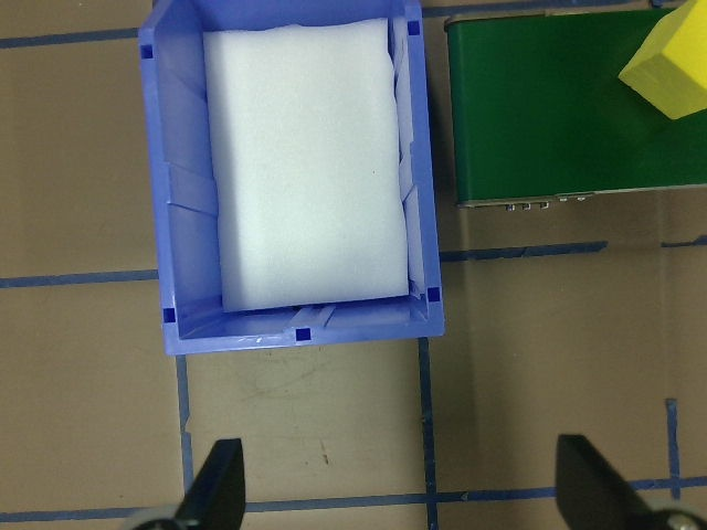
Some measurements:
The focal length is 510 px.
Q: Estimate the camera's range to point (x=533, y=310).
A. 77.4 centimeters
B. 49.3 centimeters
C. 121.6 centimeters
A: B
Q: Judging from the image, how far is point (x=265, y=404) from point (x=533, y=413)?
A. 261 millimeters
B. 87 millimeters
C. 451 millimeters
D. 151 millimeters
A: A
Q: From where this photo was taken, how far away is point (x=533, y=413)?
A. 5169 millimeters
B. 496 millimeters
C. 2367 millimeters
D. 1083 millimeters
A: B
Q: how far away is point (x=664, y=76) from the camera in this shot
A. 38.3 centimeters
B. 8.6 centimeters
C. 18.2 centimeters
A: A
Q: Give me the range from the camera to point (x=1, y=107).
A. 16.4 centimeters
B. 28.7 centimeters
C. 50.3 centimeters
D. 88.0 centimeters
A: C
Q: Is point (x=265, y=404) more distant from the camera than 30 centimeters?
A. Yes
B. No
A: A
